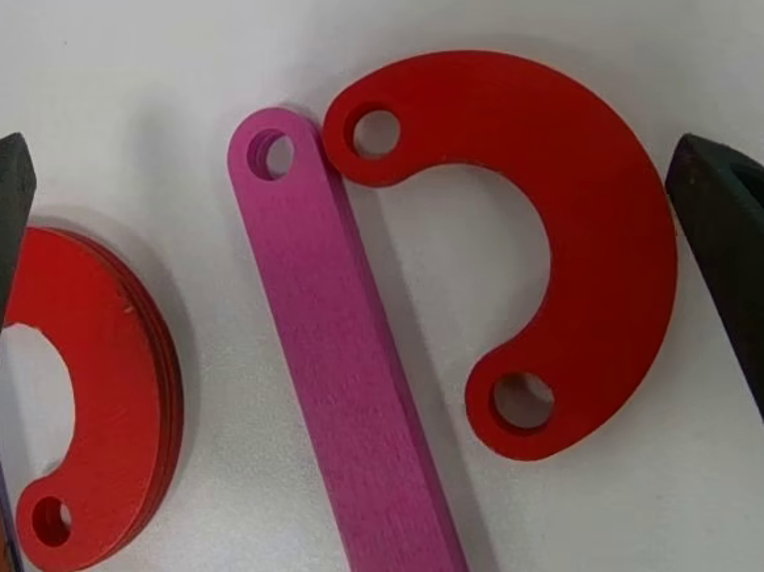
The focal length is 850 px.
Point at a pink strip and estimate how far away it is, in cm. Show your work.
Location: (352, 388)
Opposite edges: (300, 403), (404, 369)
Span in pixels = √((404 − 300)² + (403 − 369)²) = 109 px
True span ≈ 1.9 cm
Distance from the camera = focal length × true span / span in pixels = 850 × 1.9 / 109 = 14.8 cm
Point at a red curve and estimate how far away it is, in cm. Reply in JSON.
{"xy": [613, 240], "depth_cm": 13.0}
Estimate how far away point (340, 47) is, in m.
0.156
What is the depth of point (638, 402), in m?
0.131
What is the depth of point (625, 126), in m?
0.131
